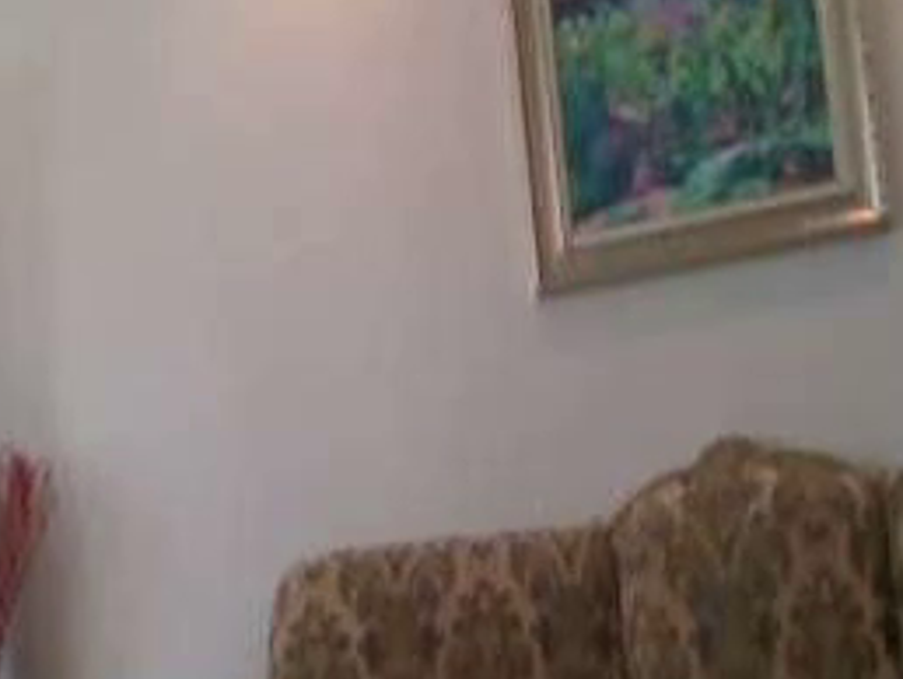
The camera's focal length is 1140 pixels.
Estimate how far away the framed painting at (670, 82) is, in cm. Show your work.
Physical size ≈ 78.5 cm
Edges: (524, 101), (867, 58)
Size in the image = √((867 − 524)² + (101 − 58)²) = 346 px
Distance = focal length × physical size / size in the image = 1140 × 78.5 / 346 = 258.6 cm
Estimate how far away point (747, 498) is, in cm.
230.8
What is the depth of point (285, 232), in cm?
286.4
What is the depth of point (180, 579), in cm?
282.6
